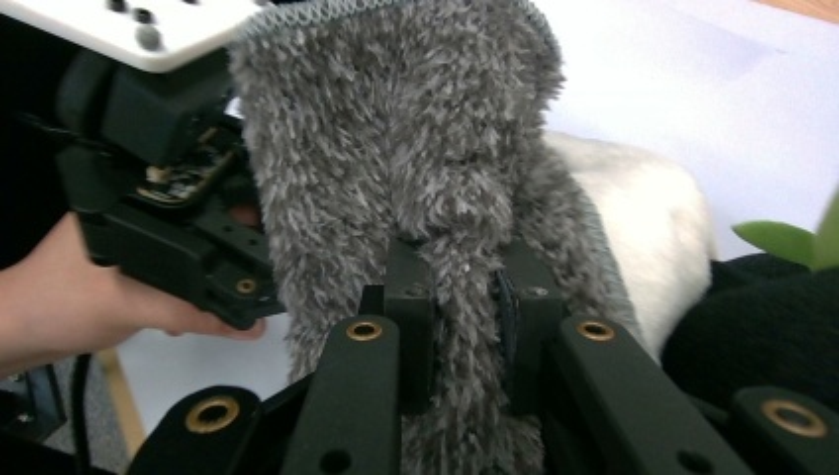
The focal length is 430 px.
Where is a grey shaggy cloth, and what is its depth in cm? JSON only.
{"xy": [396, 90], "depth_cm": 9.6}
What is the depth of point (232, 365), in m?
0.272
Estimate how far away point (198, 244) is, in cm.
14.1
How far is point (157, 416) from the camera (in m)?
0.268
